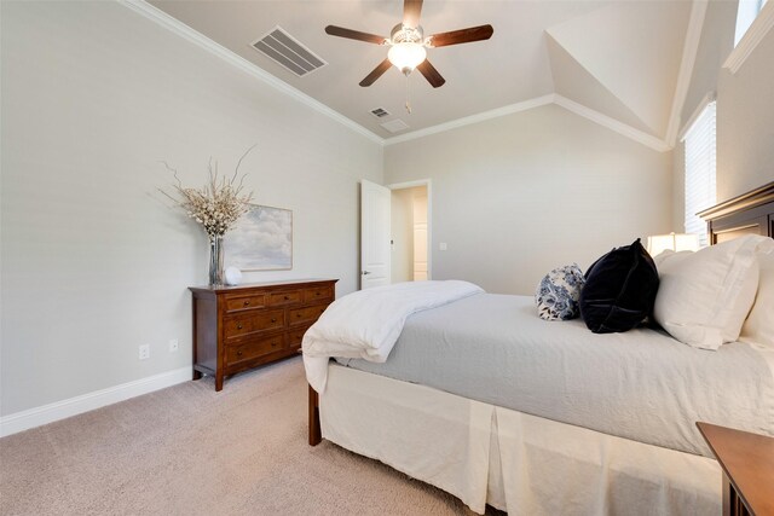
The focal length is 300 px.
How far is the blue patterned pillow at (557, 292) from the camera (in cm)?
146.9
